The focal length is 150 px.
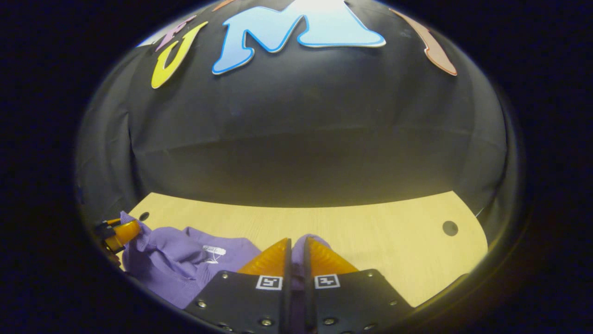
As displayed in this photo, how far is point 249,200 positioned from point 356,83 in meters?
0.359

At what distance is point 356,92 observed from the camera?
20.0cm

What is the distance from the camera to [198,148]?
300mm

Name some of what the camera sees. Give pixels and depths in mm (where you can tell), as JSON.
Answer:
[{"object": "garment", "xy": [171, 260]}, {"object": "tabletop", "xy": [394, 246], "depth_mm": 188}]

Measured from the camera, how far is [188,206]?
1.089 ft

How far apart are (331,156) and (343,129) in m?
0.060

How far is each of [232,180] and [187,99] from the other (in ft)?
0.861

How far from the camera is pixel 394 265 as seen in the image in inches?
5.93

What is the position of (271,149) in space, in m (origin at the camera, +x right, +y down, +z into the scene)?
(-0.049, -0.046, 0.272)

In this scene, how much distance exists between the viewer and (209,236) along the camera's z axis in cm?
23.7

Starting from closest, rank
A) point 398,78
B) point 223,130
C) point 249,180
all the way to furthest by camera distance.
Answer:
1. point 398,78
2. point 223,130
3. point 249,180

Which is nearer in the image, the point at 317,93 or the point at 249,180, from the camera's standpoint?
the point at 317,93

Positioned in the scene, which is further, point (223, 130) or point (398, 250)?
point (223, 130)

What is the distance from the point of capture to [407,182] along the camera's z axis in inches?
10.63

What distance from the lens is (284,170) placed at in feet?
0.952

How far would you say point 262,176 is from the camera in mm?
302

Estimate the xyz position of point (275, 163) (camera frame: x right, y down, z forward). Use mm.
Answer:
(-42, -15, 285)

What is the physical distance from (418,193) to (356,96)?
0.303 metres
